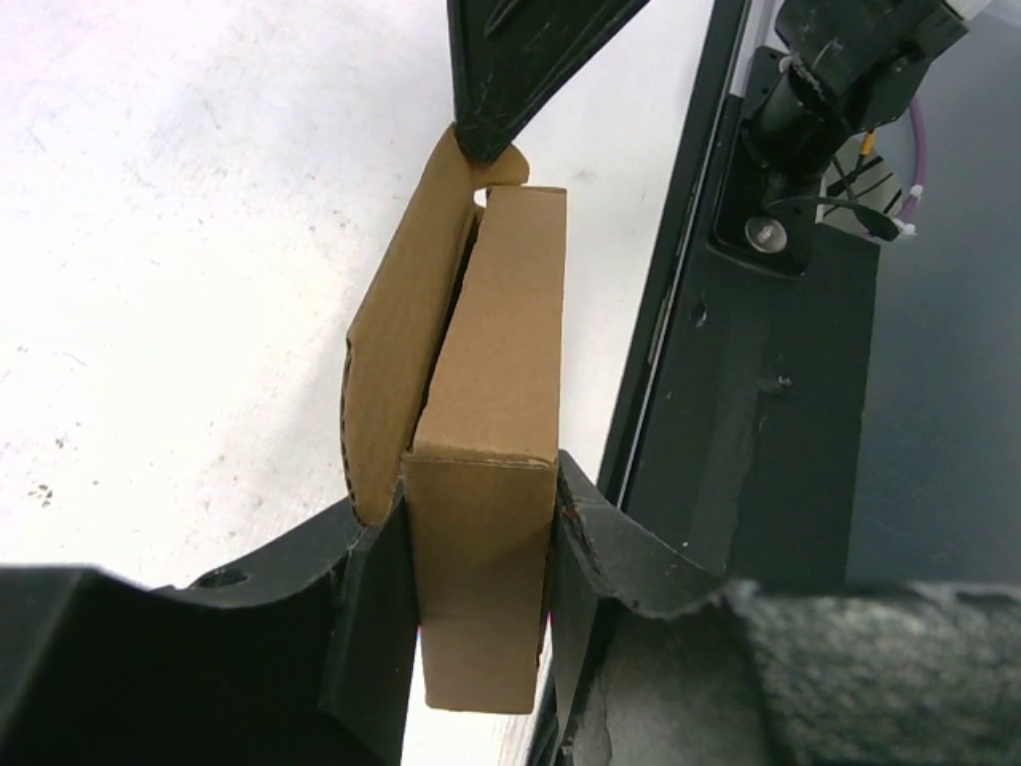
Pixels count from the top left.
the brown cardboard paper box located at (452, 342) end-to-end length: 147 millimetres
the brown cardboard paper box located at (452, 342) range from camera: 127 millimetres
